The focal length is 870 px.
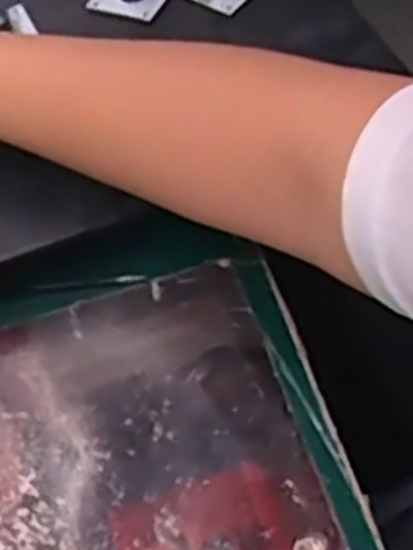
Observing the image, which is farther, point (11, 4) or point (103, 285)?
point (11, 4)

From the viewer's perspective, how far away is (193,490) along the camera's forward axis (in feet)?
1.27

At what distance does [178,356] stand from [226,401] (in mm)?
36

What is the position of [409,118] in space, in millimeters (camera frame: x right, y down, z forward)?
(72, -55, 305)

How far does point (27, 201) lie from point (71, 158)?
0.199 feet

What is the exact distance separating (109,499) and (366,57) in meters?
0.31

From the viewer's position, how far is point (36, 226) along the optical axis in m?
0.45

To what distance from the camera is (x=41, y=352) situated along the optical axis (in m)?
0.44

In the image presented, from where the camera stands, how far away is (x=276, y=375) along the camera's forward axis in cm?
41.7

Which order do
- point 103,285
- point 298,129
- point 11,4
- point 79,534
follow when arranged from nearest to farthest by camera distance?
point 298,129 < point 79,534 < point 103,285 < point 11,4

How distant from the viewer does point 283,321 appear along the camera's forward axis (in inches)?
17.17

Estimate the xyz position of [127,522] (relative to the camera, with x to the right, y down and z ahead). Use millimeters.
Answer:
(-34, 108, 381)

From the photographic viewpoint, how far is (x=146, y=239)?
0.47 m

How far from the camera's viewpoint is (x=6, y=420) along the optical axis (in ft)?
1.38

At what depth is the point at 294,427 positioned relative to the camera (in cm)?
39.9

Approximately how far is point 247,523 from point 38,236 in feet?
0.58

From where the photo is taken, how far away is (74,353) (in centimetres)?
44.0

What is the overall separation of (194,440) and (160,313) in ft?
0.25

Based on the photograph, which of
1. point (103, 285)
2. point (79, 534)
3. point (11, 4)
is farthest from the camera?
point (11, 4)

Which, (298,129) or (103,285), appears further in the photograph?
(103,285)

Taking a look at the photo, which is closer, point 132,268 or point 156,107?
point 156,107

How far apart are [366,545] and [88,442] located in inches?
5.32

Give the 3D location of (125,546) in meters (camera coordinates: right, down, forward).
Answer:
(-0.034, 0.117, 0.375)
